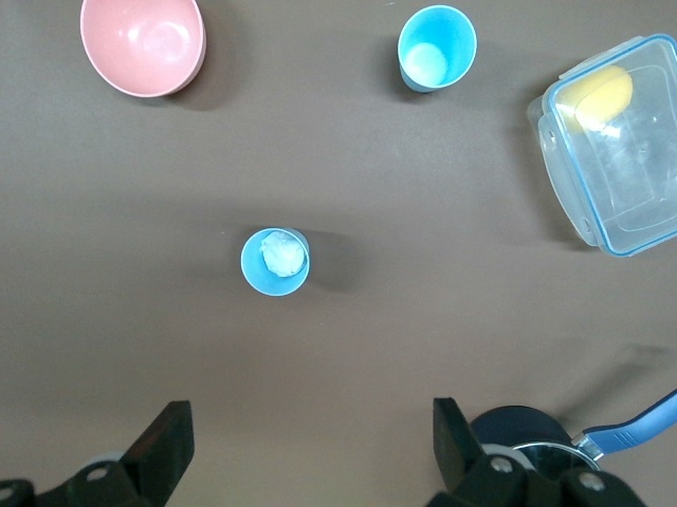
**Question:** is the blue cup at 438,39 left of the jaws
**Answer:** nope

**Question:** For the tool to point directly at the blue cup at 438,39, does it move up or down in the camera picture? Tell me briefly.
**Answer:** Direction: up.

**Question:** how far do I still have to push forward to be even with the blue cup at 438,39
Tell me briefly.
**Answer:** Roughly 32.5 centimeters ahead of the tips.

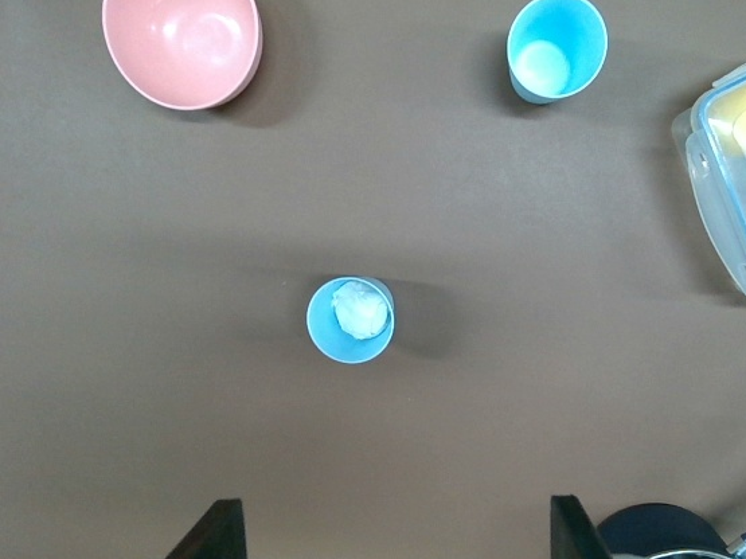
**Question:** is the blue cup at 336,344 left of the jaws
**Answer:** yep

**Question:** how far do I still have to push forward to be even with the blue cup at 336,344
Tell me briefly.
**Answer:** Roughly 32.6 centimeters ahead of the tips.

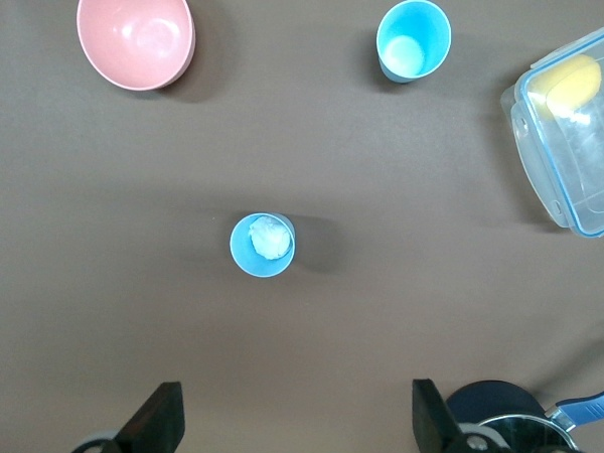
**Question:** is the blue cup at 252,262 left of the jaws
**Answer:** yep

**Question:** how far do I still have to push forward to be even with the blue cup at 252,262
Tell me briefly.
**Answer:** Roughly 33.2 centimeters ahead of the tips.

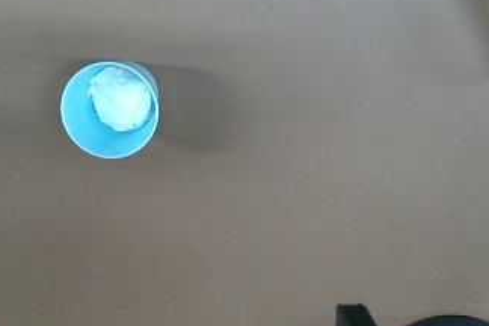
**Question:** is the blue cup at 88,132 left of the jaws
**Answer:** yep

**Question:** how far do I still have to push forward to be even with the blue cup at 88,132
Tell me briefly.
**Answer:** Roughly 32.7 centimeters ahead of the tips.

